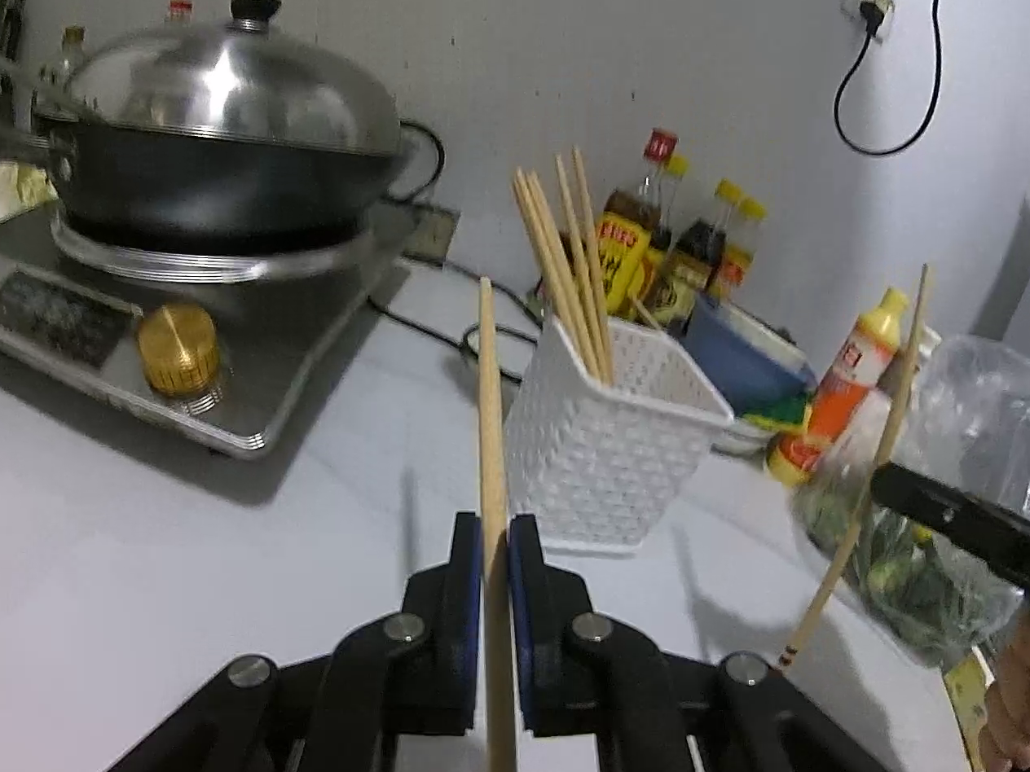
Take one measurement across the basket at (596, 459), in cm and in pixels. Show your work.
Actual size ≈ 11.7 cm
Edges: (524, 377), (676, 494)
Apparent size = √((676 - 524)² + (494 - 377)²) = 192 px
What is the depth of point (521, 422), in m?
0.306
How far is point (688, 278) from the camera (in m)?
0.556
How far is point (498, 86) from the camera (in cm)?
52.0
